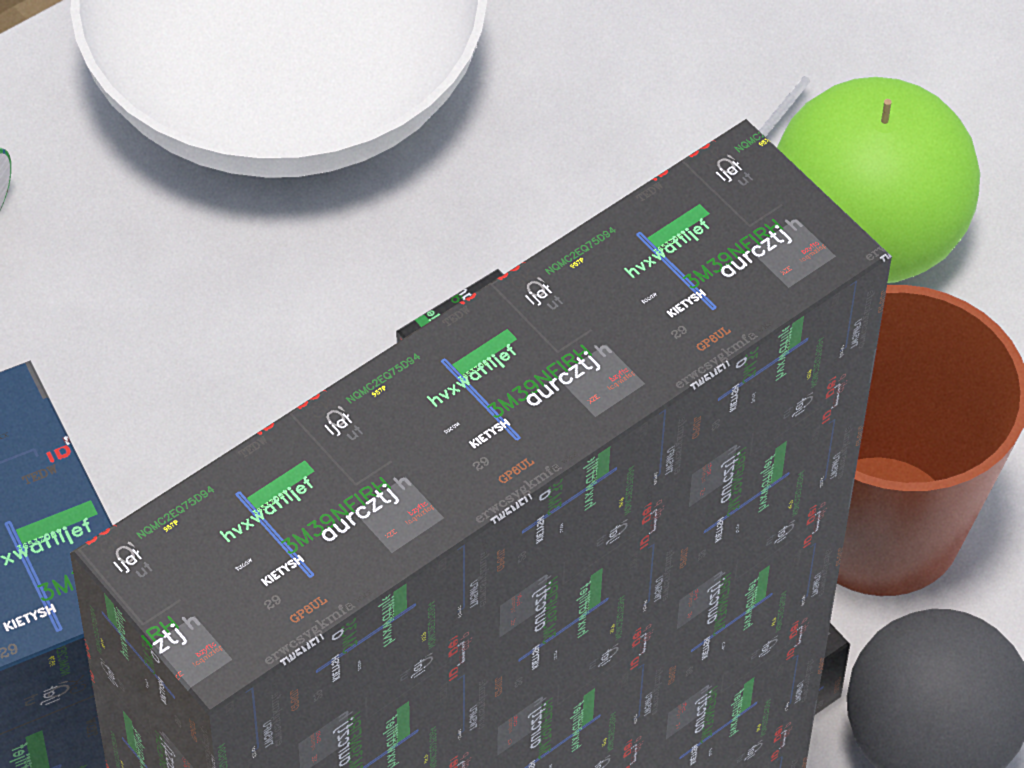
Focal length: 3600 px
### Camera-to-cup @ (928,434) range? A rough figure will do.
46 inches.

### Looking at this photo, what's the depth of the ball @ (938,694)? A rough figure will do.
42 inches.

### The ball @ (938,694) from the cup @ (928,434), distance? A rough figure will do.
5 inches.

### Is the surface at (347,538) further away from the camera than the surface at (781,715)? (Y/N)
N.

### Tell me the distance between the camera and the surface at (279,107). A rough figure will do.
50 inches.

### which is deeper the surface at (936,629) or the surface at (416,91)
The surface at (416,91).

